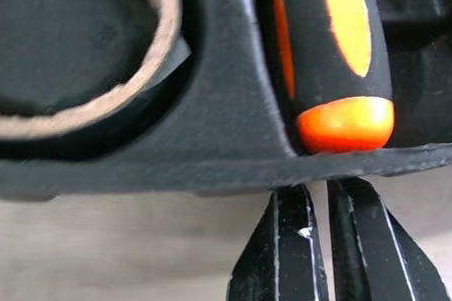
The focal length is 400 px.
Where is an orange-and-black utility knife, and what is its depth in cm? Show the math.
Pixel: (333, 48)
Opposite edges: (277, 33), (380, 19)
Size in pixels = √((380 − 277)² + (33 − 19)²) = 104 px
Actual size ≈ 2.5 cm
Distance = focal length × actual size / size in pixels = 400 × 2.5 / 104 = 9.6 cm
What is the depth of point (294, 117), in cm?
9.0
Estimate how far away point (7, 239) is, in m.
0.099
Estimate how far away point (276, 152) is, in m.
0.085
